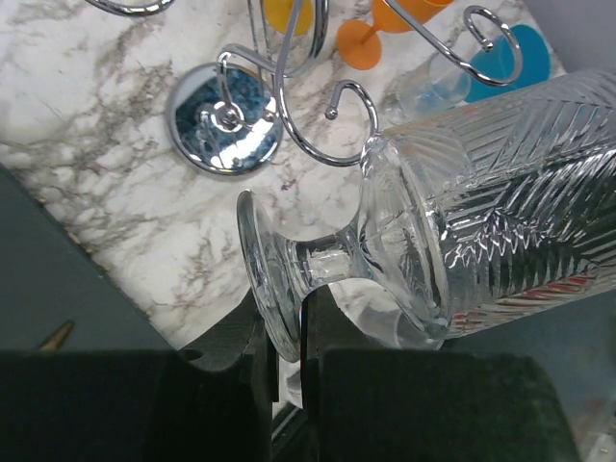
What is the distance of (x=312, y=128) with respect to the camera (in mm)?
525

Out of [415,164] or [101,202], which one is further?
[101,202]

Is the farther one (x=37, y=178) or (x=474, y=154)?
(x=37, y=178)

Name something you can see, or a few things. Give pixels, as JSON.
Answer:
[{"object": "clear ribbed wine glass", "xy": [481, 202]}]

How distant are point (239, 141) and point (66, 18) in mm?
232

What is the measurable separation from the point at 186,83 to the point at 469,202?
449 mm

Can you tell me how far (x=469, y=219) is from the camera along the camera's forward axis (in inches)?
3.53

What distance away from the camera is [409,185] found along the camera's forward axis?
0.094 meters

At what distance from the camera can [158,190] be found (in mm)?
450

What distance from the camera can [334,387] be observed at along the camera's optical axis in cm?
3.2

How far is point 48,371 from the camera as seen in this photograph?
0.033 m

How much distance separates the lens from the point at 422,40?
60.0 centimetres

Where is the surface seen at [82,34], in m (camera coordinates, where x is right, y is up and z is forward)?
(-0.263, 0.231, 0.428)

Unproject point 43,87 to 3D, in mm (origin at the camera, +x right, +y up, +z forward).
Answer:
(-296, 164, 412)

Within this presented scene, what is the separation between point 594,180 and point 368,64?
1.717ft

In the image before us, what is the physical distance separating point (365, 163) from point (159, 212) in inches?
15.31

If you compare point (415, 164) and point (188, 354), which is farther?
point (415, 164)

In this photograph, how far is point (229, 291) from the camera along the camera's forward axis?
0.475 m
